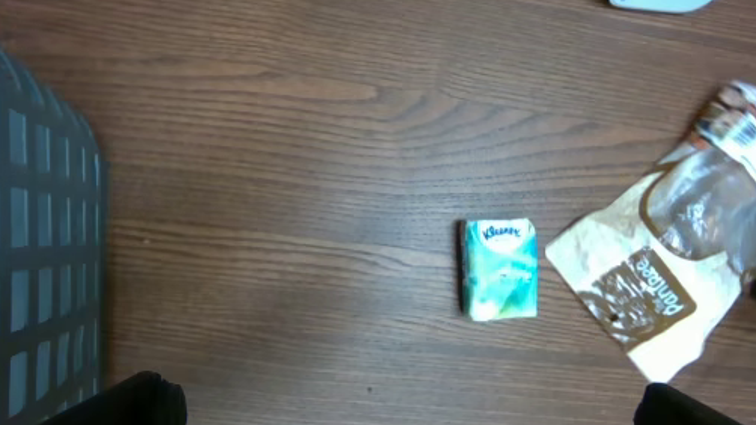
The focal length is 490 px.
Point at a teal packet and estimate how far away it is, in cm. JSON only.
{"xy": [500, 259], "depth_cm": 35.6}
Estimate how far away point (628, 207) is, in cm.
41.0
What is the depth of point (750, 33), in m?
0.43
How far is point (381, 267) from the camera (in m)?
0.38
